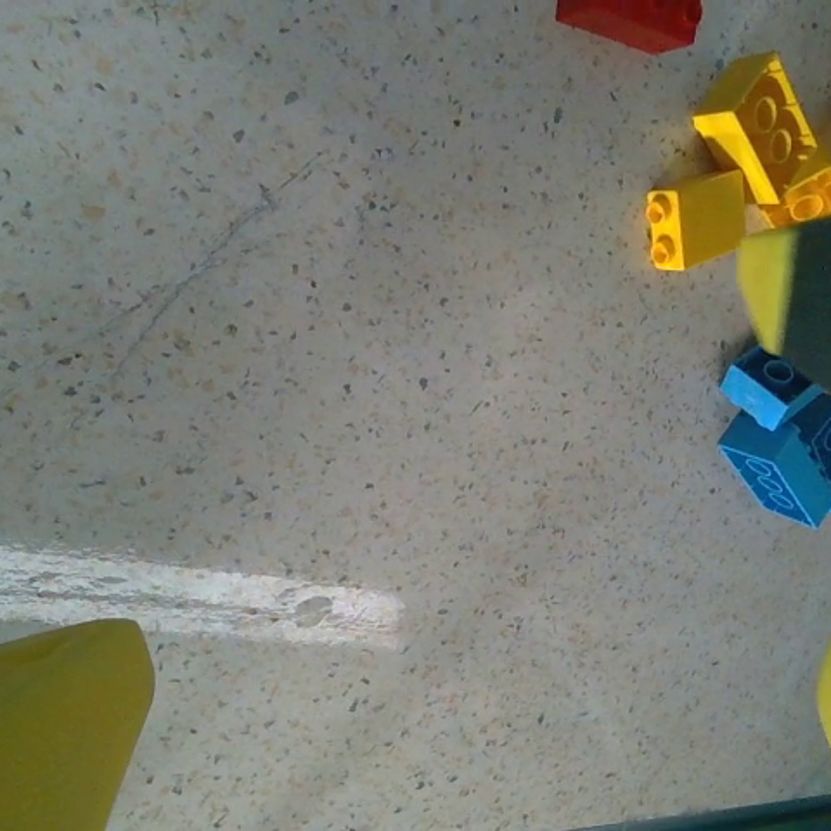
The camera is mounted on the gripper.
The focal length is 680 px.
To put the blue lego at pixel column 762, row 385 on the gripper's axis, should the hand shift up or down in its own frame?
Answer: down
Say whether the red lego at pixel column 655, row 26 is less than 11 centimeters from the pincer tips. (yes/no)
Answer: no
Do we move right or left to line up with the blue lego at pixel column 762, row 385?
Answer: right
